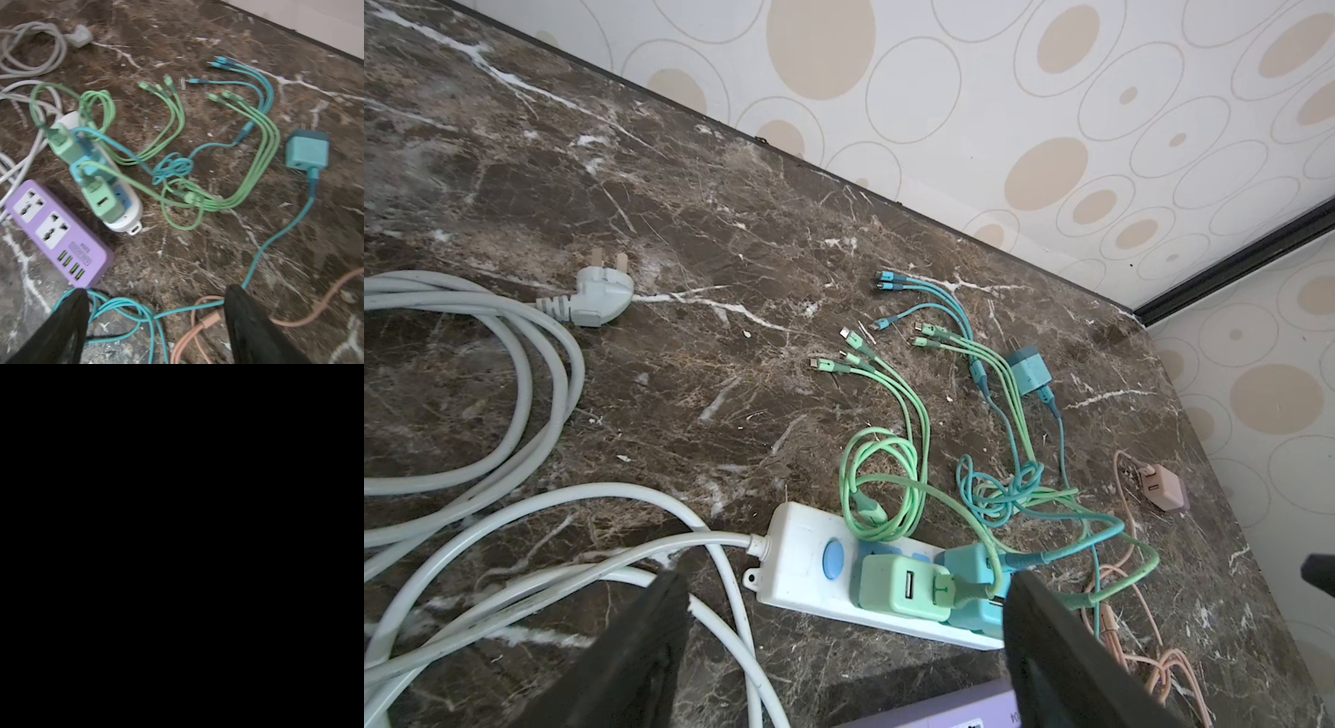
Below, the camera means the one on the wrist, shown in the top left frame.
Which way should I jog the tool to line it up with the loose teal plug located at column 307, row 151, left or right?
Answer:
right
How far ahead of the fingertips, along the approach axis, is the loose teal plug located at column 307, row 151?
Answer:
roughly 7.3 inches
